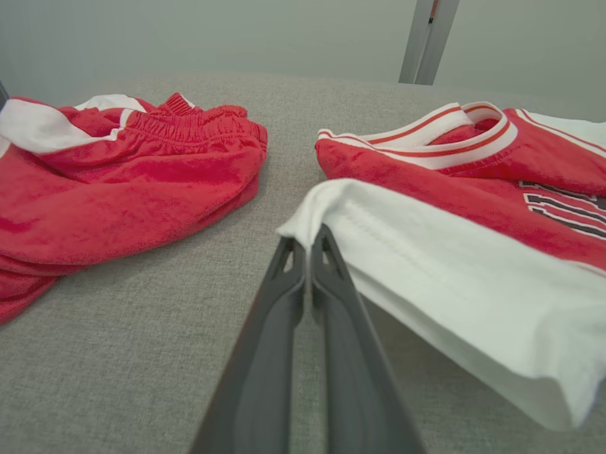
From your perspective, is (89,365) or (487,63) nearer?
(89,365)

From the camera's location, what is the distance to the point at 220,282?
0.559ft

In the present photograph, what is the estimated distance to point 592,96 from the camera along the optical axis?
668 mm

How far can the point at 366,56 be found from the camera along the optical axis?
651 millimetres

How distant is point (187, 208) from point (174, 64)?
670 mm

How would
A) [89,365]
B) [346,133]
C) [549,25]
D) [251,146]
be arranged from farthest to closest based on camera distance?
1. [549,25]
2. [346,133]
3. [251,146]
4. [89,365]

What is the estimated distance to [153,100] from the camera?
0.325 m

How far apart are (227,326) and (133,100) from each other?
0.223 metres

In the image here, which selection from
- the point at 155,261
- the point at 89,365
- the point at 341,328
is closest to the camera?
the point at 341,328

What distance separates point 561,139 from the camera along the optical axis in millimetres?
237

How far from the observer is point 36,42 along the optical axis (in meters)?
0.666

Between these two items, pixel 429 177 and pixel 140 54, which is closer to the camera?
pixel 429 177

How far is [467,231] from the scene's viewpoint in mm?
116

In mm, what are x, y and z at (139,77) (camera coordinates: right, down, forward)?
(-206, -189, 382)

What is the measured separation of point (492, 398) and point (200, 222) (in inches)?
6.65

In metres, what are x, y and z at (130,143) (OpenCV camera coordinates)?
(-0.111, -0.054, 0.197)

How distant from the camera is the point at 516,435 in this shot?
0.131 meters

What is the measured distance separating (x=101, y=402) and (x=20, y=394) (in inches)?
1.51

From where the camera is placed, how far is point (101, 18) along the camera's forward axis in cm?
62.7

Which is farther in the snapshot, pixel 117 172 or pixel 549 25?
pixel 549 25

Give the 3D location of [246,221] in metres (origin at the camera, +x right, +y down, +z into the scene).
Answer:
(-0.035, -0.004, 0.197)

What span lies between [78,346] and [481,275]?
179mm

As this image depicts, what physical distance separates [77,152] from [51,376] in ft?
0.407
